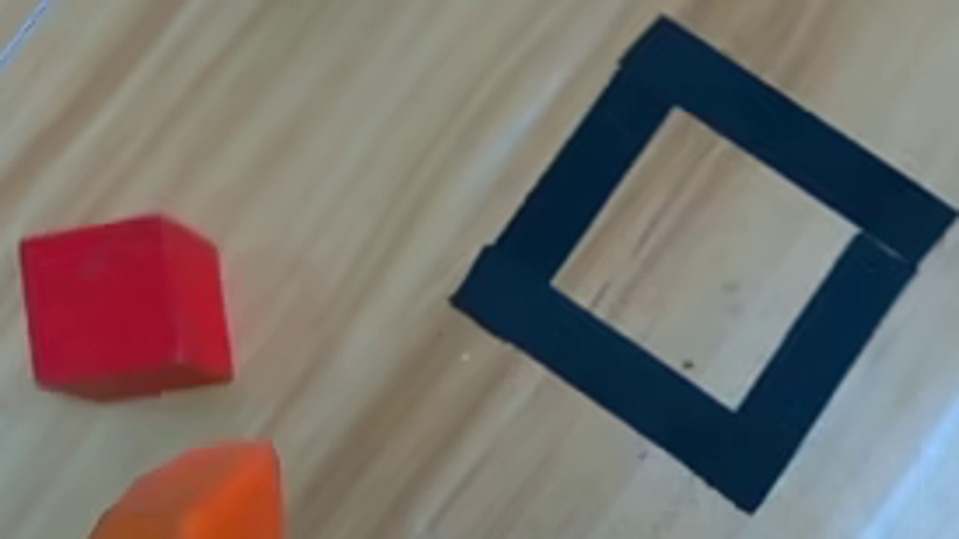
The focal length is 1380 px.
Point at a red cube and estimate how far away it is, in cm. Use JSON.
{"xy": [124, 295], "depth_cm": 35.3}
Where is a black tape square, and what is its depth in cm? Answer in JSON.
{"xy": [743, 446], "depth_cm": 37.7}
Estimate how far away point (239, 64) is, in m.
0.40
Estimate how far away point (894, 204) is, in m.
0.38
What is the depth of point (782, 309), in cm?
38.1
